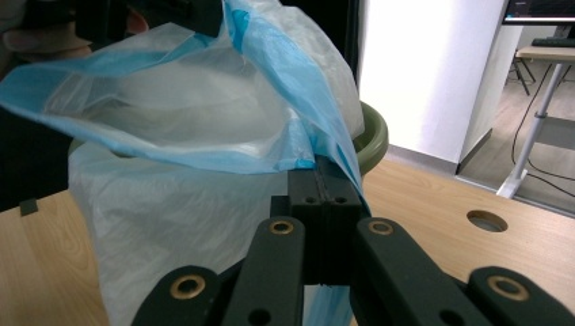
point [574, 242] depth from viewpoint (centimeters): 37.7
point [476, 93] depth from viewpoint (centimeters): 153.2
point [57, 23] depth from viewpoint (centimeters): 18.2
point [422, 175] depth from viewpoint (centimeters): 53.2
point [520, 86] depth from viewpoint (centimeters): 354.2
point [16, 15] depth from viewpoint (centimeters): 17.4
